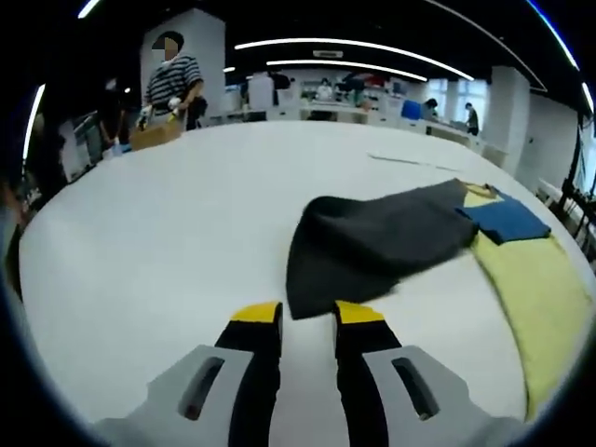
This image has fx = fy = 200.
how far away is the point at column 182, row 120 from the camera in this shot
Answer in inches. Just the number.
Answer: 36.6
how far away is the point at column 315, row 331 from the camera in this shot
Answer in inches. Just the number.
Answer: 4.6
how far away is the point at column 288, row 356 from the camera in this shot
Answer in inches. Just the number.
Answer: 3.9
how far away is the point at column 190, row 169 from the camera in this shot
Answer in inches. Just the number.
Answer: 14.5
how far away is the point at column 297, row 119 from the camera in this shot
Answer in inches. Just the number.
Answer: 81.7
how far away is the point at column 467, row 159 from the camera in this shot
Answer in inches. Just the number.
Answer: 21.7
